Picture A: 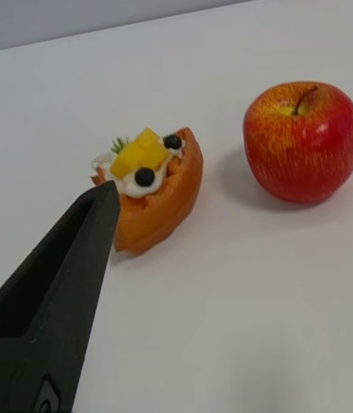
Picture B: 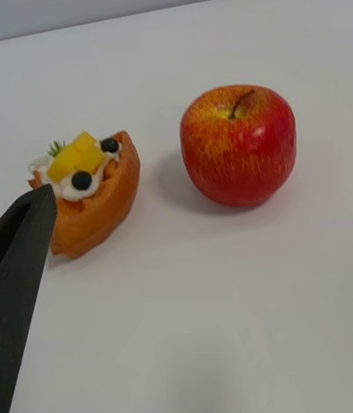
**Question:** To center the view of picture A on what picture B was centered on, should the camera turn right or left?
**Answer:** Right

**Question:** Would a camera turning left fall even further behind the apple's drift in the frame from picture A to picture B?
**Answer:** No

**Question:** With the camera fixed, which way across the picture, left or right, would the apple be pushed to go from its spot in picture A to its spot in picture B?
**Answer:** Left

